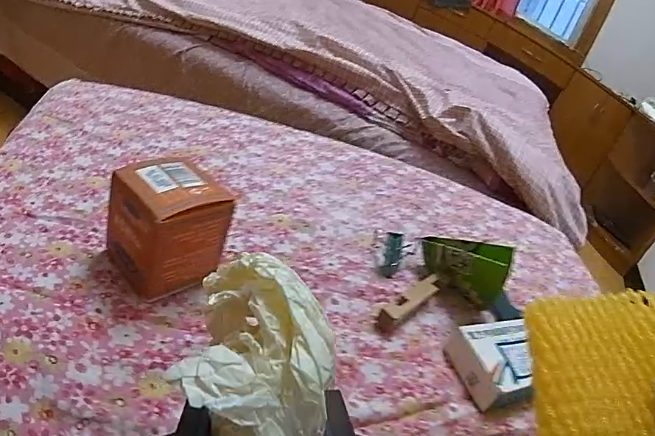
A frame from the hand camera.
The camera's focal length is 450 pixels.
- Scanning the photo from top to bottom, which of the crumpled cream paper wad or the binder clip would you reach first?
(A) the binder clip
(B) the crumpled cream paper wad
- A
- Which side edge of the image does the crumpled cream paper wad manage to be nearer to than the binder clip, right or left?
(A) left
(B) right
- A
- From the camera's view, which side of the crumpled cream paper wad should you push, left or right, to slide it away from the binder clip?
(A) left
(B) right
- B
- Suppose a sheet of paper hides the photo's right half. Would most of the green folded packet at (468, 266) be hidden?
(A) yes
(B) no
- A
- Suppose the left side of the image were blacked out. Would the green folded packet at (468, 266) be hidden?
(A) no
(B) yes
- A
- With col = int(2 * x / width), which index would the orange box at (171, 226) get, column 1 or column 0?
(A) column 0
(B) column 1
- A
